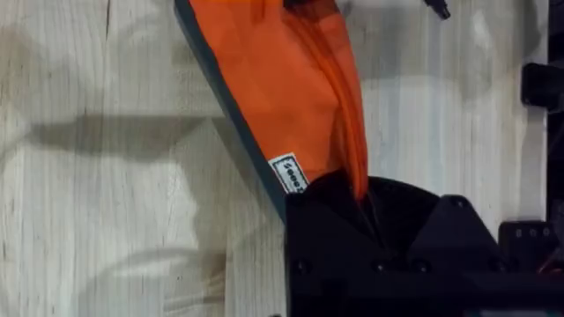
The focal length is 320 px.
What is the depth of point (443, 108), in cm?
32.2
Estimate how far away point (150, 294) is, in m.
0.236
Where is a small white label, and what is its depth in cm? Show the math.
Location: (288, 173)
Edges: (278, 179), (300, 168)
Size in pixels = √((300 - 278)² + (179 - 168)²) = 25 px
True size ≈ 1.6 cm
Depth = focal length · true size / size in pixels = 320 · 1.6 / 25 = 20.5 cm
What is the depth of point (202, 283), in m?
0.247
